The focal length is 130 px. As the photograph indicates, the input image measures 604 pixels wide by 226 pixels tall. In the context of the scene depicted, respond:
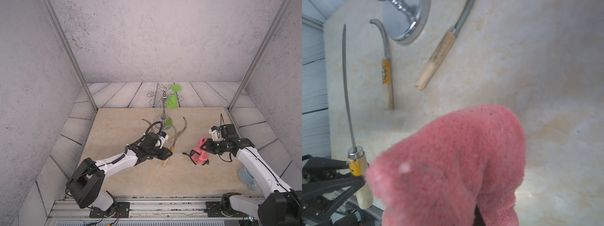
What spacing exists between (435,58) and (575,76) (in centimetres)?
22.5

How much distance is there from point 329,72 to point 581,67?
0.844 meters

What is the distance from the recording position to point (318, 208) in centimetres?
17.1

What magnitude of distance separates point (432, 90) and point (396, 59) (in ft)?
0.490

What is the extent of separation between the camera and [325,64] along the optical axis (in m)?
0.631

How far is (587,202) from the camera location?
6.20 inches

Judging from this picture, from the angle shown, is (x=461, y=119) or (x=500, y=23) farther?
(x=500, y=23)

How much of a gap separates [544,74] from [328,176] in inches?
13.29

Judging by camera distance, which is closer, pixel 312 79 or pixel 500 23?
pixel 500 23

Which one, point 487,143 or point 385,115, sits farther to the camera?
point 385,115

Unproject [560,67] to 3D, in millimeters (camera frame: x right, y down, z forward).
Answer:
(148, -58, 173)

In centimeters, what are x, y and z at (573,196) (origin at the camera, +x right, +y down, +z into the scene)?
(16.6, 10.8, 16.5)

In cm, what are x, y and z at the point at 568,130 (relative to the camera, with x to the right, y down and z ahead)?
(15.8, 2.3, 16.9)

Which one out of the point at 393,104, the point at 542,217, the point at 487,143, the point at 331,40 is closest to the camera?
the point at 487,143

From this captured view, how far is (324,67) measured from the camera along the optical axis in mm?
628

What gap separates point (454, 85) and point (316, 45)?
75.3 centimetres

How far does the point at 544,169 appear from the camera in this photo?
18.2cm

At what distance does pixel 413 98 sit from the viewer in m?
0.321

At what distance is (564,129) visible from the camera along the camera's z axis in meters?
0.170

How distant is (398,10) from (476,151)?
374 millimetres

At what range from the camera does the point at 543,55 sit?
0.184 m

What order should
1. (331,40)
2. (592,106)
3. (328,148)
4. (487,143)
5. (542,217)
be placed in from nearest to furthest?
(487,143) → (592,106) → (542,217) → (331,40) → (328,148)

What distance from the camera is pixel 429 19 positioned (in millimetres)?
291
